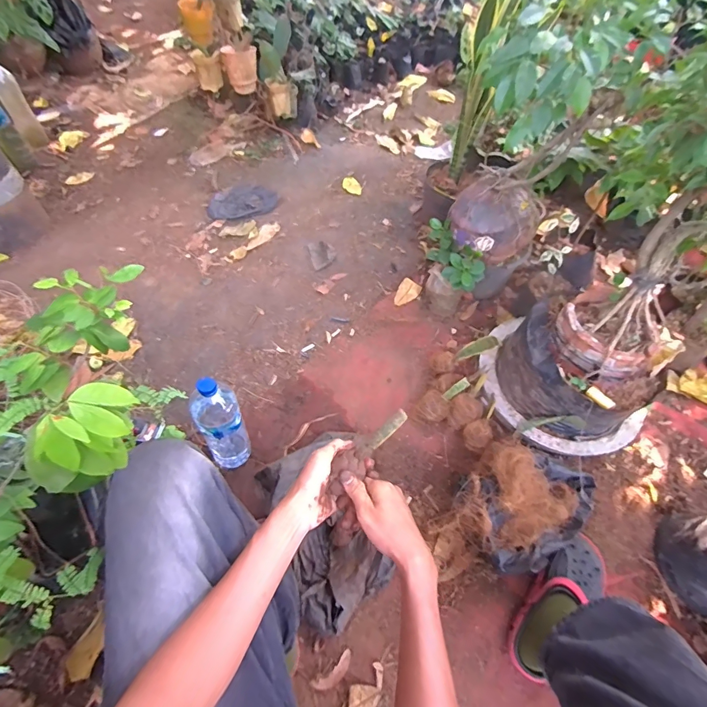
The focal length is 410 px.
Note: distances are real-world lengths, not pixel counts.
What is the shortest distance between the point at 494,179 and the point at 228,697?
102.3cm

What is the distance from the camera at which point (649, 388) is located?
0.787m

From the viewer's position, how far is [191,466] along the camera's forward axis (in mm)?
475

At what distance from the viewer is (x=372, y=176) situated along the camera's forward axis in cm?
149.9

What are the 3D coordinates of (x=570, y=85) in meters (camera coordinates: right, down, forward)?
(0.365, -0.451, 0.684)

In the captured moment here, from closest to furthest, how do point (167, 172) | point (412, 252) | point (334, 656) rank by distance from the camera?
point (334, 656) → point (412, 252) → point (167, 172)

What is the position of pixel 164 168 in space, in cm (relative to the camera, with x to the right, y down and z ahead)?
(-71.7, -70.2, 154.3)

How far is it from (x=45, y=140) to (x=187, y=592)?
1935 mm

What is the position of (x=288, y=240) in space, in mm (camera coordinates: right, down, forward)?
(-205, -361, 1292)

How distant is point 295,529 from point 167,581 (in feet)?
0.475

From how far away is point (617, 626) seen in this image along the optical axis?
56.8 centimetres

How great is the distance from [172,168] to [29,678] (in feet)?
4.977

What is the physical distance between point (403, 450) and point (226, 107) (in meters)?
1.603

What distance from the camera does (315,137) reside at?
5.203ft

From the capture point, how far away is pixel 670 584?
2.515 feet

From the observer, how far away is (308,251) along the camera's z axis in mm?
1257

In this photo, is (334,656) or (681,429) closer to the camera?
(334,656)

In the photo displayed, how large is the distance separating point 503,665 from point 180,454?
658 mm

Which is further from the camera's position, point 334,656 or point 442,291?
point 442,291

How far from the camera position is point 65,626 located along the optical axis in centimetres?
71.9

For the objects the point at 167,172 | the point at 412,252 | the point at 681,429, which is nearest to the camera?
the point at 681,429

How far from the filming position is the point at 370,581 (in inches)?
30.03

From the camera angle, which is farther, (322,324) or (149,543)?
(322,324)
